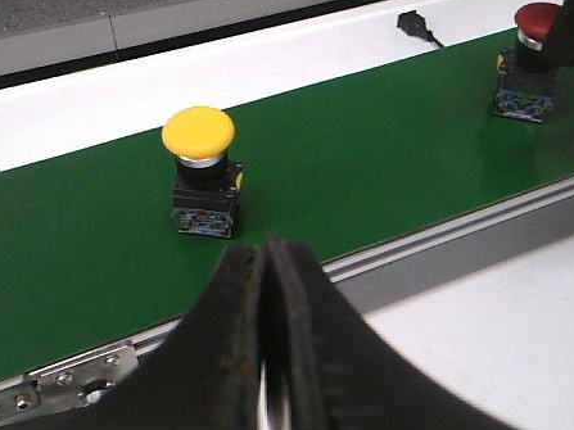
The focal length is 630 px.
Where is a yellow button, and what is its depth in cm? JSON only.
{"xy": [199, 131], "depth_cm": 31.6}
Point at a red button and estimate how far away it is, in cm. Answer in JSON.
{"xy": [536, 18], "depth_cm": 38.3}
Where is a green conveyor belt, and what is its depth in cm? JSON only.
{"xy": [8, 272], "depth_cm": 35.9}
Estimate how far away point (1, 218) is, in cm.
38.7
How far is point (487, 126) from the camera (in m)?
0.430
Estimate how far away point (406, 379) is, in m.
0.073
